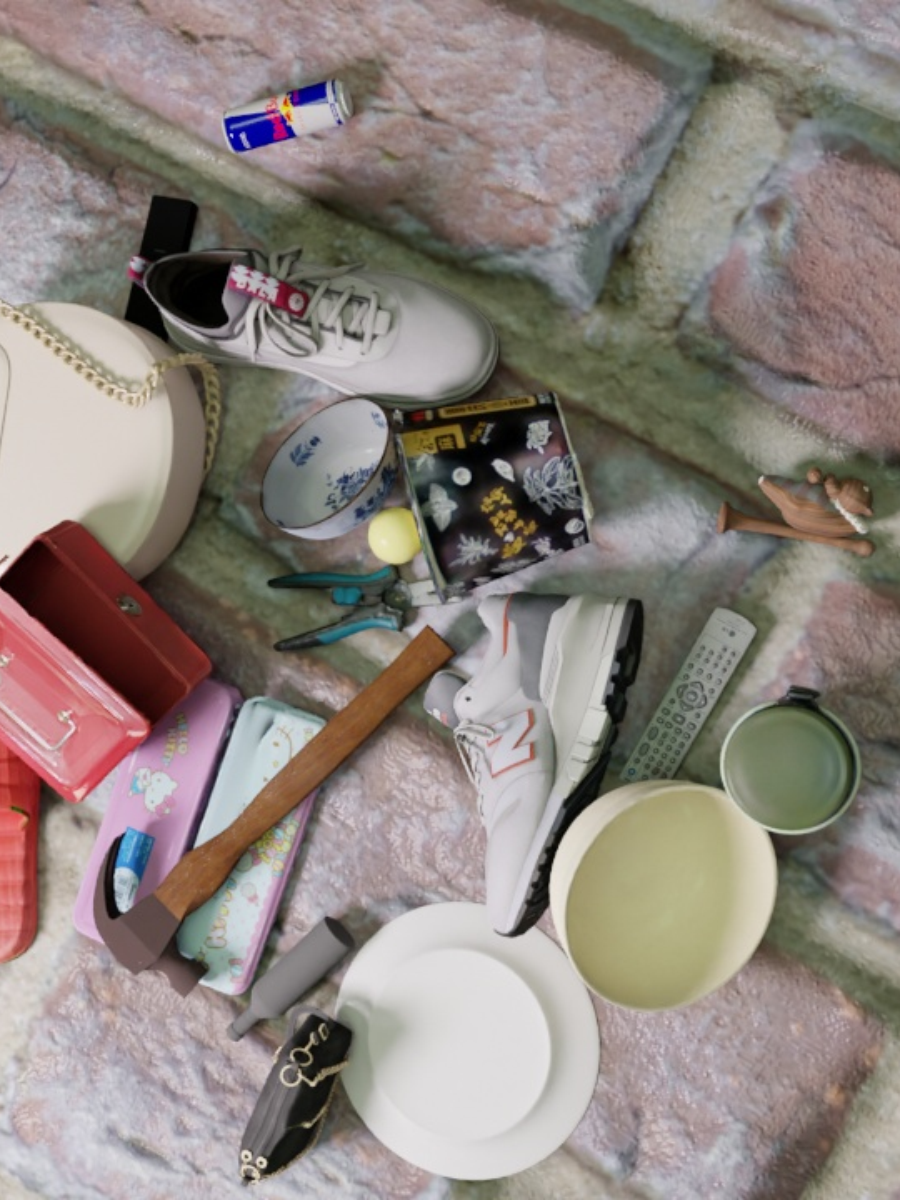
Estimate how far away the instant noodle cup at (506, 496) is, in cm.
102.3
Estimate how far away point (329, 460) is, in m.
1.060
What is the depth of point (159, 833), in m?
1.101
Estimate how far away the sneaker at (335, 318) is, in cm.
106.6
